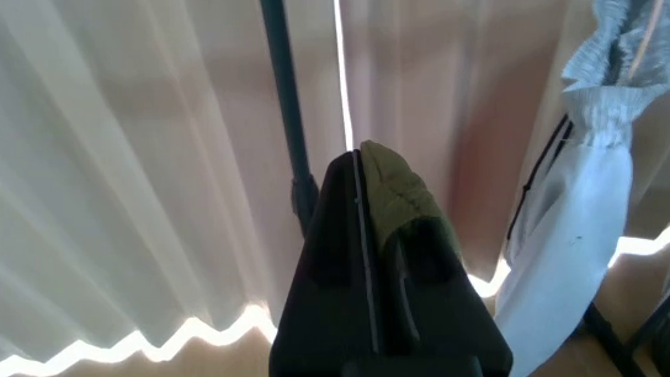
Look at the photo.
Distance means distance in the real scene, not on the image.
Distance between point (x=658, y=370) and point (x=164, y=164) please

about 1.287 metres

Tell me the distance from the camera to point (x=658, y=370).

about 1.028 metres

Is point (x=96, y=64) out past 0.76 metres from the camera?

no

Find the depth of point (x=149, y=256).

about 0.872 metres

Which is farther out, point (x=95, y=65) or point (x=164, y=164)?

point (x=164, y=164)

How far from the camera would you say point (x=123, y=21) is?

about 0.520 metres

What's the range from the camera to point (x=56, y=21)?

about 0.509 metres

